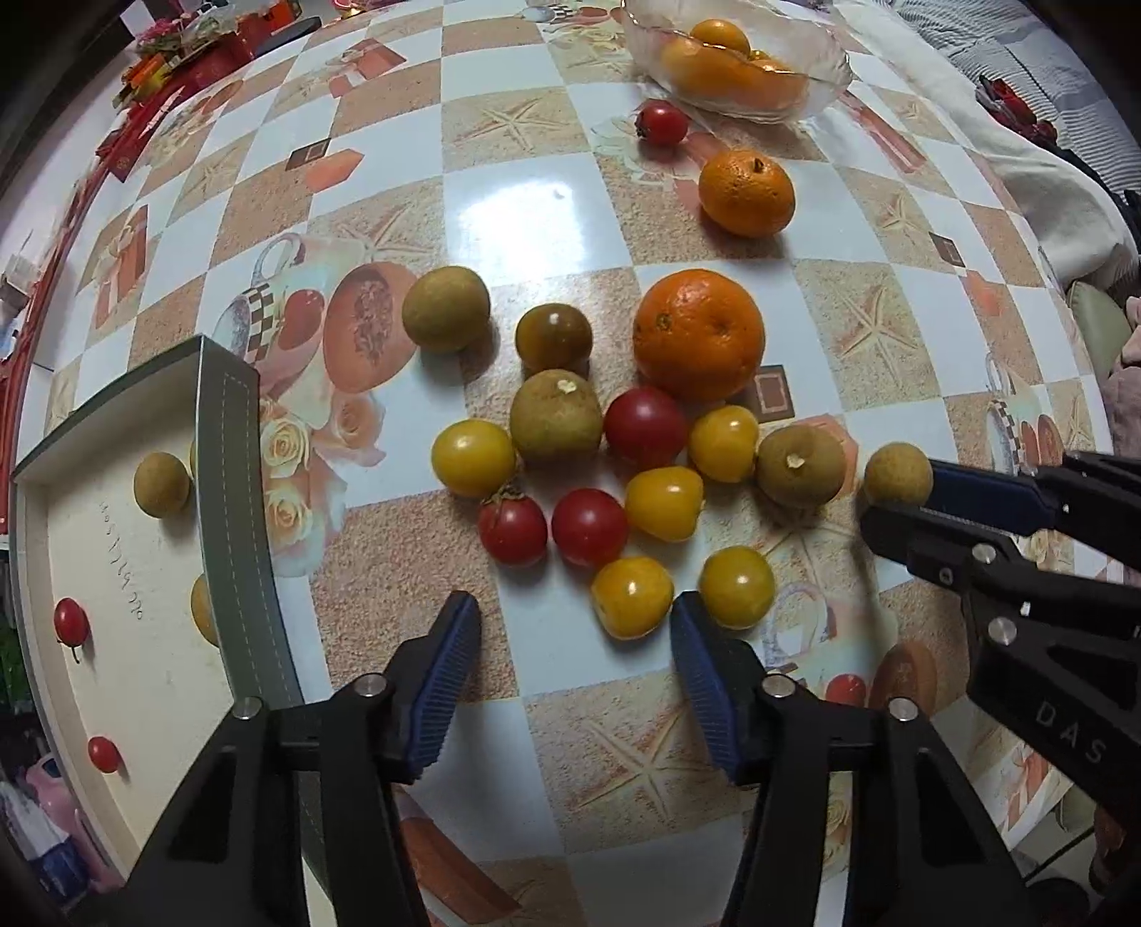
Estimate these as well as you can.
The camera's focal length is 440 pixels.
Moving the yellow tomato at pixel <632, 596> over to the grey tray at pixel <229, 500> requires a horizontal shift in the frame to the left.
To place the red tomato at pixel <589, 526> at the grey tray at pixel <229, 500>, the robot would have to move it horizontally to the left in the image.
